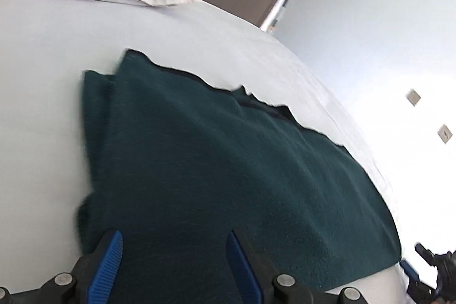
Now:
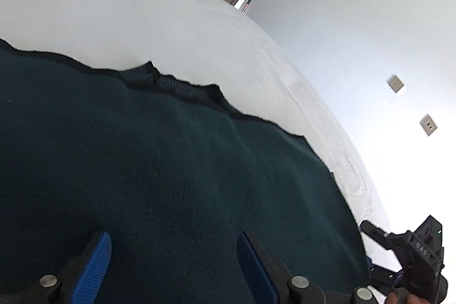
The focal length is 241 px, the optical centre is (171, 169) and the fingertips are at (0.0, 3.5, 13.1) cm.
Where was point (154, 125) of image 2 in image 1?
[262, 131]
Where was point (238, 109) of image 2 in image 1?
[300, 124]
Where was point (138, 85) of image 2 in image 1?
[243, 102]
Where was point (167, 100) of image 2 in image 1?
[263, 114]
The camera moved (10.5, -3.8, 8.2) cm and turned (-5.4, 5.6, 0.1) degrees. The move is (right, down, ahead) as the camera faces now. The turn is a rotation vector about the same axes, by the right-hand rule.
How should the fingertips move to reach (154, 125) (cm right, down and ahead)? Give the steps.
Same point in image 1: (262, 131)
Lens distortion: too large to triangulate
Estimated depth ≈ 21.7 cm
Right of the camera ≈ -1.6 cm
Down from the camera ≈ -4.1 cm
Offset = (right, down, depth) - fingertips = (-1.6, -4.1, 21.7) - (0.0, 3.5, 13.1) = (-1.6, -7.6, 8.6) cm
Between the fingers? no
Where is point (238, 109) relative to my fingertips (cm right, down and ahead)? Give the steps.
Same point in image 1: (300, 124)
Lens distortion: too large to triangulate
Estimated depth ≈ 34.2 cm
Right of the camera ≈ 10.0 cm
Down from the camera ≈ -9.0 cm
Offset = (right, down, depth) - fingertips = (10.0, -9.0, 34.2) - (0.0, 3.5, 13.1) = (10.0, -12.5, 21.1) cm
Between the fingers? no
